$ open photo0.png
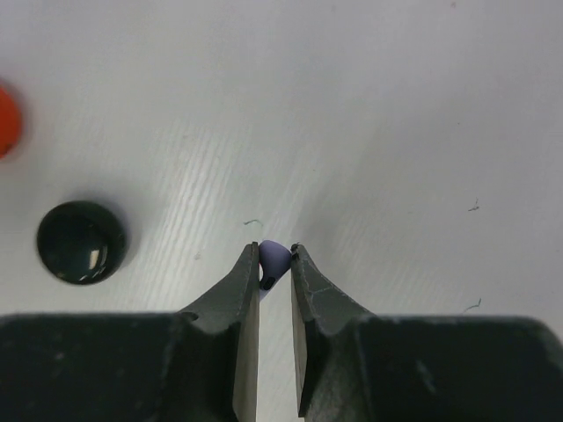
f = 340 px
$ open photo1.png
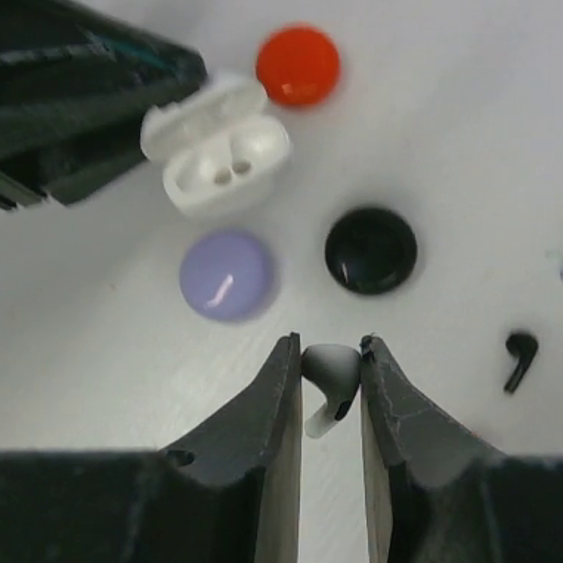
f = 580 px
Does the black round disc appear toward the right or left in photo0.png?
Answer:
left
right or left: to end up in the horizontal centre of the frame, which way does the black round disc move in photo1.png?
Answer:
left
